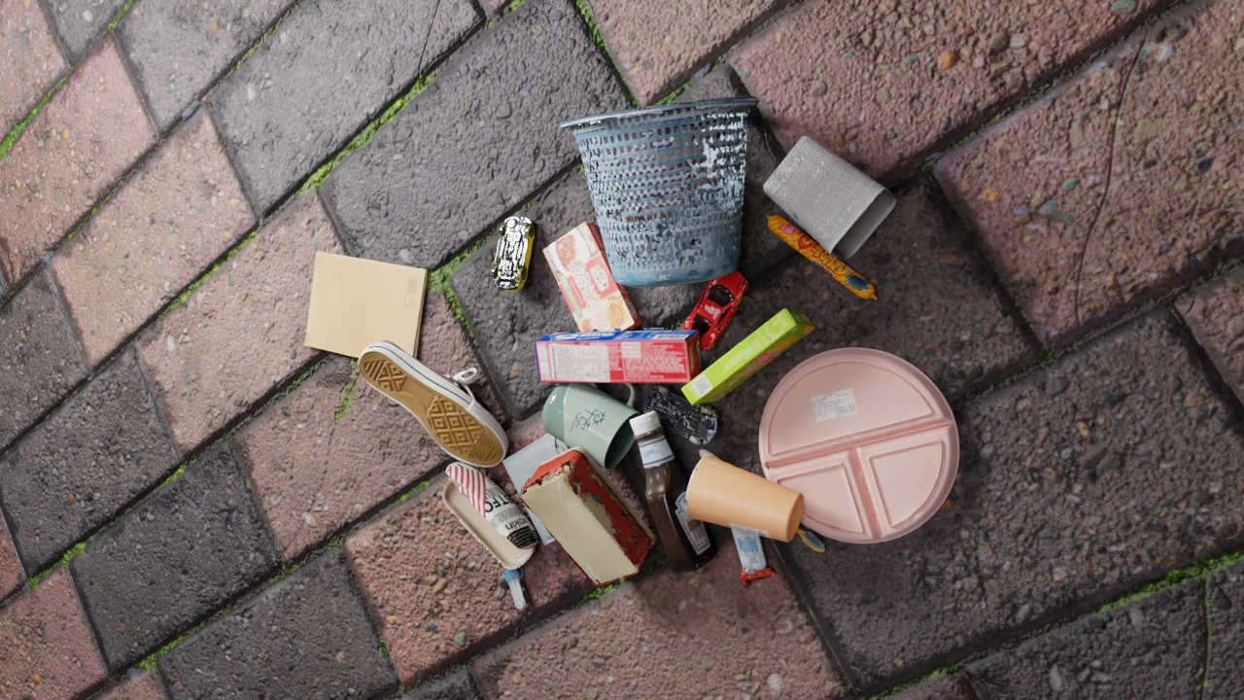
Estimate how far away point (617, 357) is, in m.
1.083
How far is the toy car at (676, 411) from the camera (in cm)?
111.5
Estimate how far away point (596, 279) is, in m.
1.155
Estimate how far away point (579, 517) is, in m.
1.070
